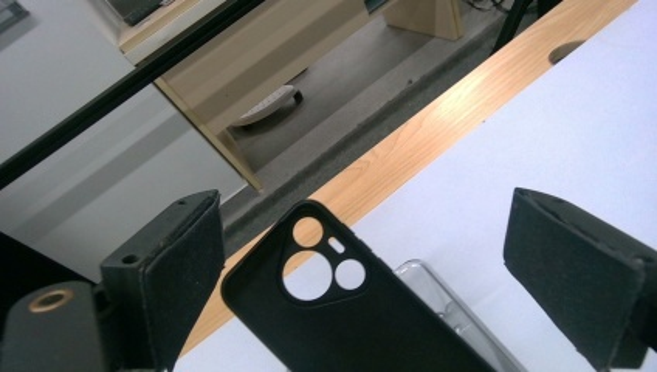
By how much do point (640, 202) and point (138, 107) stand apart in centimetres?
126.4

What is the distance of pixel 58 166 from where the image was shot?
3.607ft

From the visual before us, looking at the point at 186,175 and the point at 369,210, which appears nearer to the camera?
the point at 369,210

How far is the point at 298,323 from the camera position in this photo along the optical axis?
193 mm

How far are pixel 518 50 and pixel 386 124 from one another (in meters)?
1.029

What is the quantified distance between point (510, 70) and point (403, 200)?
0.746 ft

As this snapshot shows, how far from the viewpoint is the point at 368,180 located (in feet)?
1.279

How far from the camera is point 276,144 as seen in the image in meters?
1.718

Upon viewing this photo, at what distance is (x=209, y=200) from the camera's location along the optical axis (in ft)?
0.293

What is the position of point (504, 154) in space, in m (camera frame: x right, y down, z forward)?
(0.161, -0.029, 0.308)

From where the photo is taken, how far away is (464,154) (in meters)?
0.328

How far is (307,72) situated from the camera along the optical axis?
6.843 ft

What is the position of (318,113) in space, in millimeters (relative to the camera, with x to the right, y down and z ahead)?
(-59, -371, 1735)

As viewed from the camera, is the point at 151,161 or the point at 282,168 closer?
the point at 151,161

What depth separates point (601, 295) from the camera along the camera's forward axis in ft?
0.209

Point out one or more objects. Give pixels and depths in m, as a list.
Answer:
- phone case (341, 318): 0.194 m

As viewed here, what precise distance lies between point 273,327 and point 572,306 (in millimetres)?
156

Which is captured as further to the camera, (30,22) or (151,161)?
(151,161)
